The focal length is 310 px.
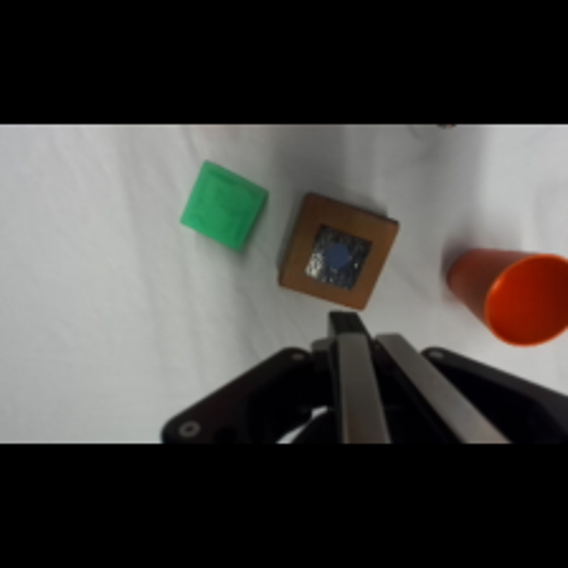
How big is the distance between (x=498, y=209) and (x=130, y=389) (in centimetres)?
45.2

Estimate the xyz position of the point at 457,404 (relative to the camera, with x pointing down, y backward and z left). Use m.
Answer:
(0.030, -0.079, -0.044)

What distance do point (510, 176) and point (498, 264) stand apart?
10.8 centimetres

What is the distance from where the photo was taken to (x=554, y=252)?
322 millimetres

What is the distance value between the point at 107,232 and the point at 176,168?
98 mm

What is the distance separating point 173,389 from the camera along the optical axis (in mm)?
368

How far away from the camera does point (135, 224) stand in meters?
0.313

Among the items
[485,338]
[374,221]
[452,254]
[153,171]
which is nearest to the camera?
[374,221]

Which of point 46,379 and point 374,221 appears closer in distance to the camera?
point 374,221

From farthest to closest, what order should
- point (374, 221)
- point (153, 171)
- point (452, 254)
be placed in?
point (452, 254) > point (153, 171) > point (374, 221)

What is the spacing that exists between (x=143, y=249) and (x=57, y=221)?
0.088 metres

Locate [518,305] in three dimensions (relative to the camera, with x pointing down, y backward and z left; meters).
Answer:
(0.018, -0.303, -0.231)

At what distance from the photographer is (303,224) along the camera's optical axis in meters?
0.276

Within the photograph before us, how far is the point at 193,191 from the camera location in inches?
10.02

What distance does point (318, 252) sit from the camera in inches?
11.17

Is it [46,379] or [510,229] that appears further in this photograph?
[46,379]

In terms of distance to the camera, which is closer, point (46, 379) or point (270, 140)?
point (270, 140)

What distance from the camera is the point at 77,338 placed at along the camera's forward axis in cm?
34.9

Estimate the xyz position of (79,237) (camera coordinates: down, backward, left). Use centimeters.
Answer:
(-5.2, -31.6, 21.1)

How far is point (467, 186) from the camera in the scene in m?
0.303

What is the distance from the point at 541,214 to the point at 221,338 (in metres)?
0.359

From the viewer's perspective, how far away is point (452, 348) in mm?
353

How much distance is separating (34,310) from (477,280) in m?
0.454
